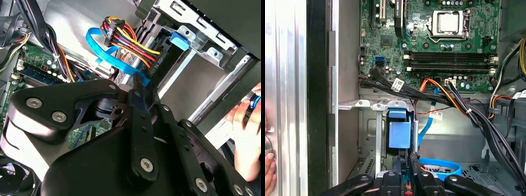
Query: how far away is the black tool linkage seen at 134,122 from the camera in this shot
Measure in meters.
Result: 0.087 meters
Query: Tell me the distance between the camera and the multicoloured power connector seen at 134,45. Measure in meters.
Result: 0.142 meters
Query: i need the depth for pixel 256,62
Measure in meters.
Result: 0.139 meters
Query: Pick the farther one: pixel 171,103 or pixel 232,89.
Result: pixel 171,103
